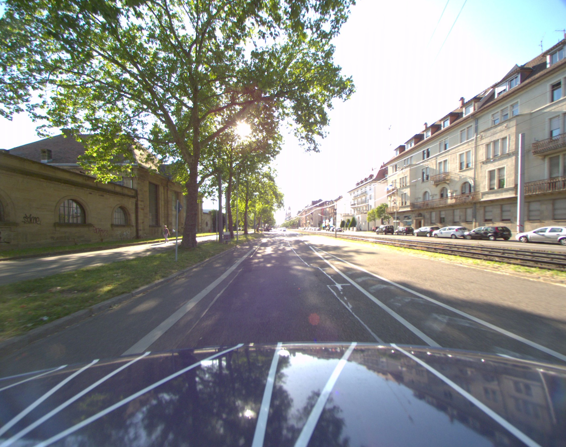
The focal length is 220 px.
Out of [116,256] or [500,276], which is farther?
[116,256]

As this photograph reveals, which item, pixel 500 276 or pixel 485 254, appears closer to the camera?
pixel 500 276

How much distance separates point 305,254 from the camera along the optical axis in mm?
13336

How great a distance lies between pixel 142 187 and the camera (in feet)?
79.7

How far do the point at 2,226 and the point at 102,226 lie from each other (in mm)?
7027

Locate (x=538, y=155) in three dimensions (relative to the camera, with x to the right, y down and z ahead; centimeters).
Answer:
(2437, -642, 2163)

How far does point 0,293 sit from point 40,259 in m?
7.16

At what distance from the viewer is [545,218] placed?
70.1 ft

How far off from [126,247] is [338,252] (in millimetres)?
15577

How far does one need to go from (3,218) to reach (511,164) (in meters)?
41.8

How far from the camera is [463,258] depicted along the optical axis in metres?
10.3

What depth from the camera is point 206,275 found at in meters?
8.76

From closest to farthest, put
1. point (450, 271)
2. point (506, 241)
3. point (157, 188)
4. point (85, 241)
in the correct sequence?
point (450, 271), point (85, 241), point (506, 241), point (157, 188)

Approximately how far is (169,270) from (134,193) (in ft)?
61.6

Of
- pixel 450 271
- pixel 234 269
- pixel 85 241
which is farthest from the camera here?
pixel 85 241

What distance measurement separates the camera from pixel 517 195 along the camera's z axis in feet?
76.2

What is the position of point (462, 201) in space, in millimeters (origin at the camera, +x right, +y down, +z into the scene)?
(23909, -2877, 29845)

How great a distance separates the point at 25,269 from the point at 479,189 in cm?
4033

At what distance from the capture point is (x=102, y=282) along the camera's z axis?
21.7 ft

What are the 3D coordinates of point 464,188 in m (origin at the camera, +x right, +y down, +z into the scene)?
(24.92, -4.82, 30.92)

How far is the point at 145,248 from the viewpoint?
16747 millimetres

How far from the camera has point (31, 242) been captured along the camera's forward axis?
1304 cm

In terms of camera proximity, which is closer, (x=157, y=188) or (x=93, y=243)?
(x=93, y=243)
